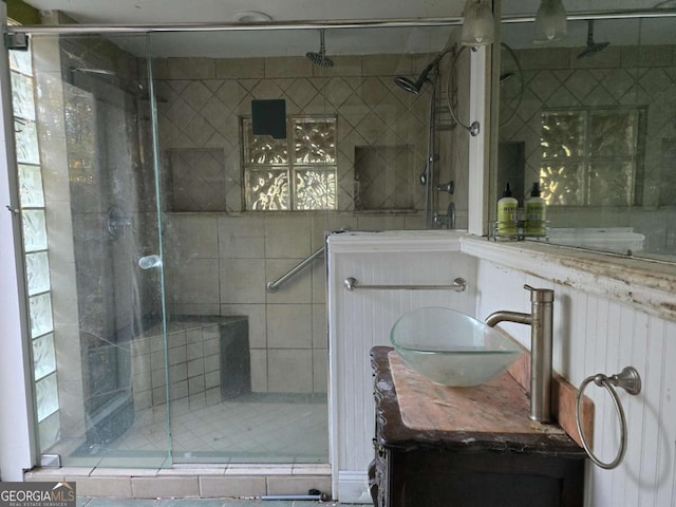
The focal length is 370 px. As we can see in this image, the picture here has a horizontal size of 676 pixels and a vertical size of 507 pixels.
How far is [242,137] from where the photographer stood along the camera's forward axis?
220 centimetres

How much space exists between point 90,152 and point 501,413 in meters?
2.00

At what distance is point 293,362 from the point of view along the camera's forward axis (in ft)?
7.22

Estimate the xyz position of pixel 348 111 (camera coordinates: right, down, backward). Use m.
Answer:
(0.06, -0.81, -2.13)

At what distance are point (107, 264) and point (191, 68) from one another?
3.85 feet

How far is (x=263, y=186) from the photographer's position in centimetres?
229

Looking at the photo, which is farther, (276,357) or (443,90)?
(276,357)

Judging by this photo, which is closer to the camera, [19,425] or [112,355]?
[19,425]

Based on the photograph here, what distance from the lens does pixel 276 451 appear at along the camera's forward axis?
1.69 m

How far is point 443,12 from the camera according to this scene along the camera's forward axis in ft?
5.57

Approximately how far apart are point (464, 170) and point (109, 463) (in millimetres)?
1969

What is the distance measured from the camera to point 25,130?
1584mm

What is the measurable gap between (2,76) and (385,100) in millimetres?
1704

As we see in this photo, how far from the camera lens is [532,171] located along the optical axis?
1.23 meters

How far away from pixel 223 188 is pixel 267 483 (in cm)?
158

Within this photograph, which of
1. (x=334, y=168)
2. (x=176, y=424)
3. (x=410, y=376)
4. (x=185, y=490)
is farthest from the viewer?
(x=334, y=168)

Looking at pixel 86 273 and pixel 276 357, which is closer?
pixel 86 273

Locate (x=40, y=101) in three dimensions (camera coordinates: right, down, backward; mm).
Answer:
(-1290, -658, -1622)

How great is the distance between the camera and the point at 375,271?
1411 millimetres

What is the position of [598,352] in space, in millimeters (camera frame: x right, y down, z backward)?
(463, 176, -666)

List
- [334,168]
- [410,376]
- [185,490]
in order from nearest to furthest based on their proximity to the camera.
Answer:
[410,376]
[185,490]
[334,168]

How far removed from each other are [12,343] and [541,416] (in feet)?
6.28

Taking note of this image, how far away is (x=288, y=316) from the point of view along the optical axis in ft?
7.32
